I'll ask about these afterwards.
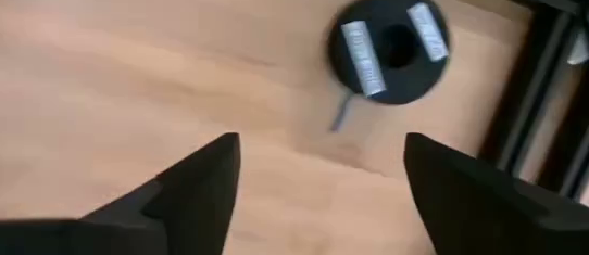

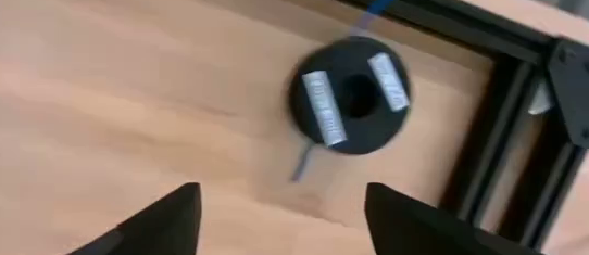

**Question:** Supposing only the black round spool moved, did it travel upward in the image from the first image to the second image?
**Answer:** no

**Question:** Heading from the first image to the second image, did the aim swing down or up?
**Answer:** up

